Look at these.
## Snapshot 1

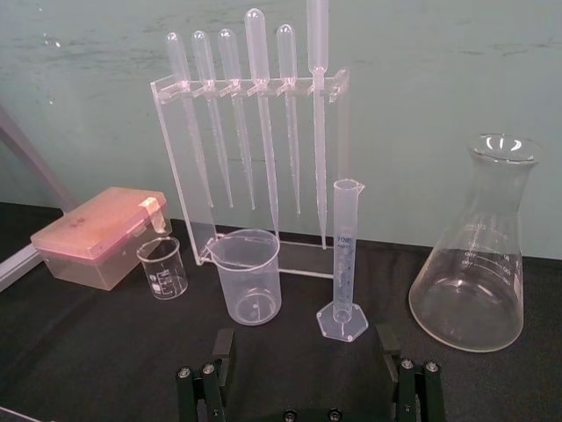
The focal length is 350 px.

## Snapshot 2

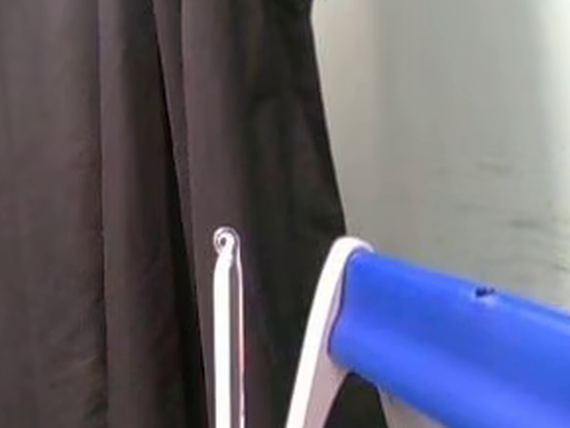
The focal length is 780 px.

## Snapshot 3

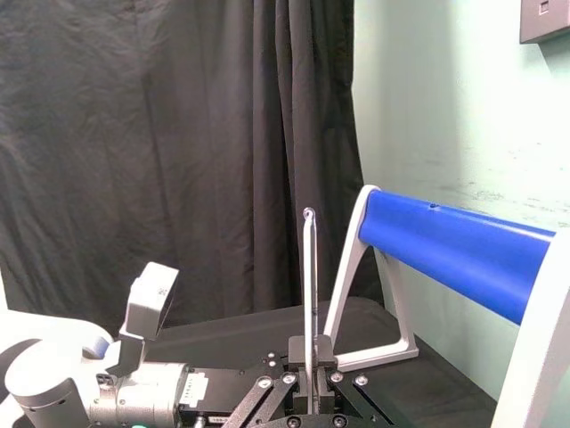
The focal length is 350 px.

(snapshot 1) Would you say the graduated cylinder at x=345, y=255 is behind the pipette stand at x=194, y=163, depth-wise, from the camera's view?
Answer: No.
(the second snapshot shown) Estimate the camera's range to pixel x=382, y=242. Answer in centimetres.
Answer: 127.6
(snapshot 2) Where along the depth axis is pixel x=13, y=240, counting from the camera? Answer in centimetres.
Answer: 112.7
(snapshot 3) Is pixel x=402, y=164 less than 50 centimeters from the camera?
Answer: No.
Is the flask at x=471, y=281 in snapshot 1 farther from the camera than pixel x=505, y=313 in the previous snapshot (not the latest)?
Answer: No.
